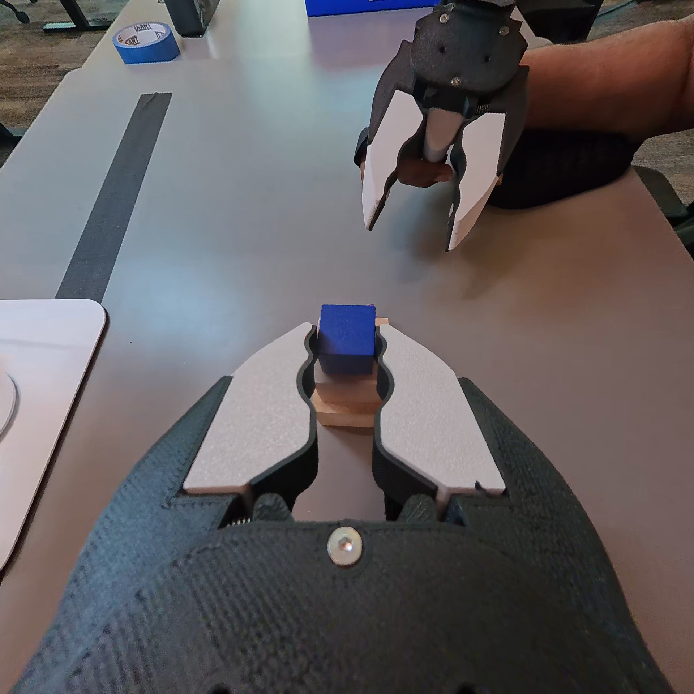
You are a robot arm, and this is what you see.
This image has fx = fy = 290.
Input: the spot at 656,387 vs the spot at 122,123, which is further away
Output: My answer is the spot at 122,123.
Input: Find the distance between the spot at 69,12 and the camera.
Output: Around 2010 mm.
Input: How far is the spot at 316,31 from me, looking through this camera?
Output: Roughly 498 mm.
Input: Which is closest to the camera between the spot at 622,196 and the spot at 602,358?
Output: I'd say the spot at 602,358.
Input: Say the depth of the spot at 262,201.
Output: Depth: 328 mm.
Input: The spot at 262,201 from the spot at 602,358, distance?
Output: Around 361 mm.
Input: How far do you reckon the spot at 122,123 is from the spot at 622,196?
Output: Approximately 626 mm.
